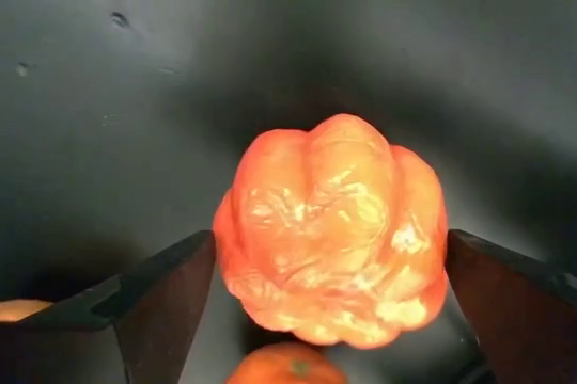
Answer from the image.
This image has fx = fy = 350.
**Work out how far the ribbed red fruit at pixel (333, 245) is from the camera's viewpoint. Answer in centimetres.**
8.8

**What's the actual width across the ribbed red fruit at pixel (333, 245) in centimetres?**
6.9

